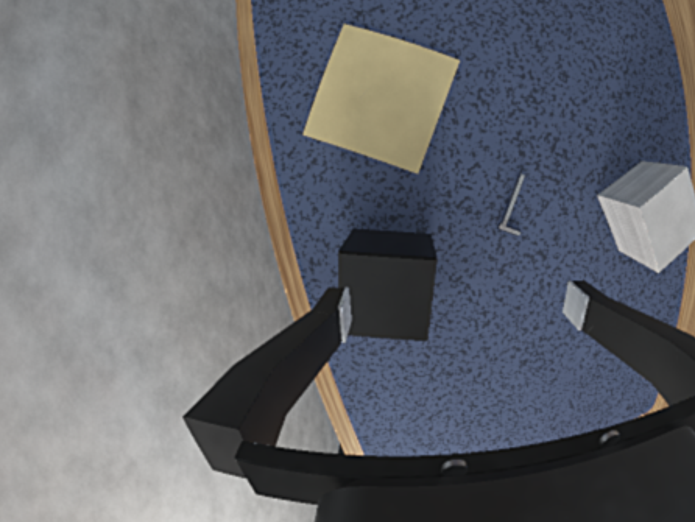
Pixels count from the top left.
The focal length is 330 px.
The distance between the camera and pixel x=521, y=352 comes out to 250 millimetres.
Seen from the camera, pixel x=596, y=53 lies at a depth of 158 millimetres.
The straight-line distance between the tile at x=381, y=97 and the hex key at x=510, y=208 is 120 millimetres.
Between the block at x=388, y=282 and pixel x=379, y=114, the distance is 113 millimetres.
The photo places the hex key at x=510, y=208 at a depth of 208 millimetres.
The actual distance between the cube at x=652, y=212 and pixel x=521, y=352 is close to 161 millimetres.
